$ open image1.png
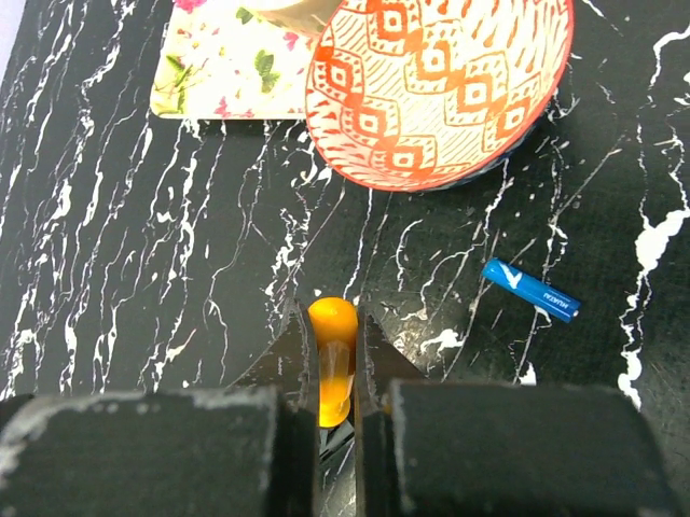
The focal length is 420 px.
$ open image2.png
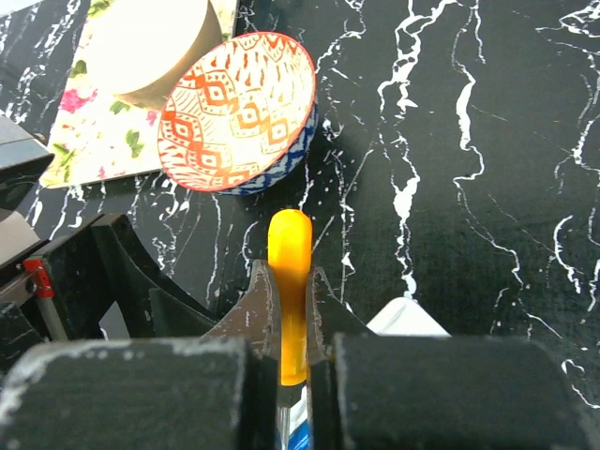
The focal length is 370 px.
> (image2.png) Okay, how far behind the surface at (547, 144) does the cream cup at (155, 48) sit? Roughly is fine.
0.06 m
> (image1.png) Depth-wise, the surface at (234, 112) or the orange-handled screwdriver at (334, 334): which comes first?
The orange-handled screwdriver at (334, 334)
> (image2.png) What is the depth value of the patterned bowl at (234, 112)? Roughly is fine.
0.28 m
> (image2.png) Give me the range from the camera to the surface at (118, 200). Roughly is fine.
0.33 m
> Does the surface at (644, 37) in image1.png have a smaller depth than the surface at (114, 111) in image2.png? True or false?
True
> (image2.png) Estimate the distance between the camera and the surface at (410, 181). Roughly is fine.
0.23 m
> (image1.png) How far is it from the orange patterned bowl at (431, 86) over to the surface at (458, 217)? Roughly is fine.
0.07 m
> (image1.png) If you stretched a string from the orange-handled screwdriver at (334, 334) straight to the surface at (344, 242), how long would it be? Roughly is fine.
0.12 m
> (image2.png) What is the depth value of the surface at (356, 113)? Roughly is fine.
0.26 m
